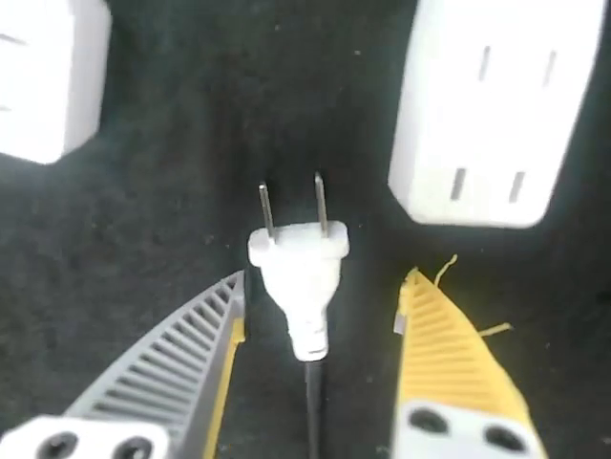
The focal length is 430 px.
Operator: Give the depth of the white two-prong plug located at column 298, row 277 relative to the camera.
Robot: Around 4.0in.
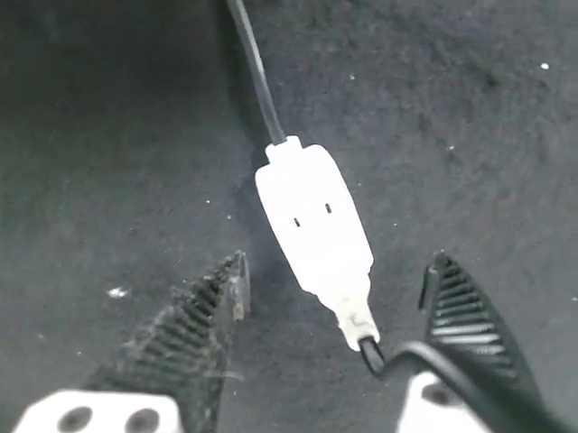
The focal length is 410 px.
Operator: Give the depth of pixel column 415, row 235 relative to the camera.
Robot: Around 7.0in.
